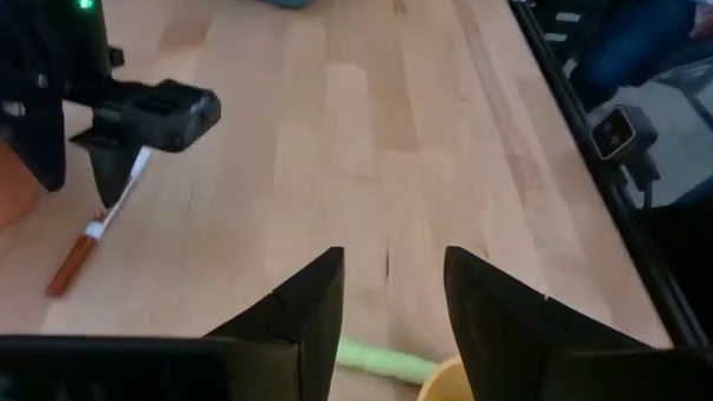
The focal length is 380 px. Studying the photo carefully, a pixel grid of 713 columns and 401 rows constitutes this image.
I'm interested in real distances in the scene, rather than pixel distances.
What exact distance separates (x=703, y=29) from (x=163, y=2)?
1.489m

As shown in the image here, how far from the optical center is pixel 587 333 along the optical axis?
0.061 meters

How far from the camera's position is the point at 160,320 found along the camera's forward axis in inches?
10.20

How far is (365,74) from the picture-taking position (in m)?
0.448

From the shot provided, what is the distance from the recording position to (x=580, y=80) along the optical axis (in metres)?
1.253

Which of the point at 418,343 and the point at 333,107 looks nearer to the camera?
the point at 418,343

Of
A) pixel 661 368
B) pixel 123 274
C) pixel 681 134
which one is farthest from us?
pixel 681 134

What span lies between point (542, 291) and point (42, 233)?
15.63 inches

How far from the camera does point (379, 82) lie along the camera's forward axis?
44.3cm

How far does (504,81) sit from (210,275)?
412 mm

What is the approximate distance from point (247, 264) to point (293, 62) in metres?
0.255

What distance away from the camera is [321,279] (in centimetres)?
8.3

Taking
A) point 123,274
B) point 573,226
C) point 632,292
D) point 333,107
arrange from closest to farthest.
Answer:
point 123,274
point 632,292
point 573,226
point 333,107

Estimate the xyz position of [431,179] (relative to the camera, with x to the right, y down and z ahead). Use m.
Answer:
(0.073, -0.020, 0.370)

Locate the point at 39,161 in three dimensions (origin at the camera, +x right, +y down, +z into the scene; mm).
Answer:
(-209, -25, 245)

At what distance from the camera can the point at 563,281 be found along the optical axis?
32.6cm

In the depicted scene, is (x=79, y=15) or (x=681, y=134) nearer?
(x=79, y=15)

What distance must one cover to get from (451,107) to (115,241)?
35.7 cm

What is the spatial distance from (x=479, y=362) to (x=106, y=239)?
0.302 metres

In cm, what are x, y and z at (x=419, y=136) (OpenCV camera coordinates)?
(6.6, -6.7, 40.1)

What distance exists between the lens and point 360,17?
0.516 m

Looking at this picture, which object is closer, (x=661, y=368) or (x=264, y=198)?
(x=661, y=368)

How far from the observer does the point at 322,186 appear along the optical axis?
0.346 metres
